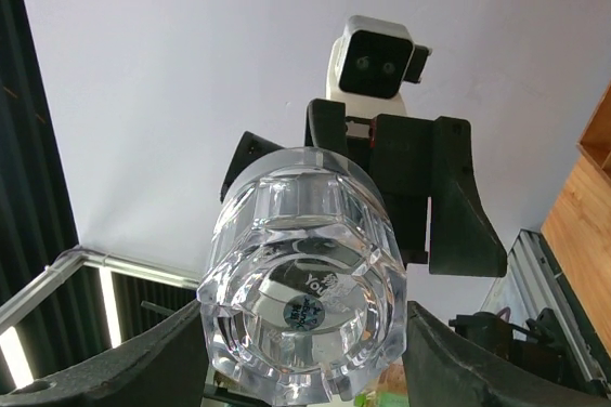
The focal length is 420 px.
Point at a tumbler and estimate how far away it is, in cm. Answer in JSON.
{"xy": [302, 291], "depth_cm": 12.9}
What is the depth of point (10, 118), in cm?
203.6
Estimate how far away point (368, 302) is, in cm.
12.8
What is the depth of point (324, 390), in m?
0.139
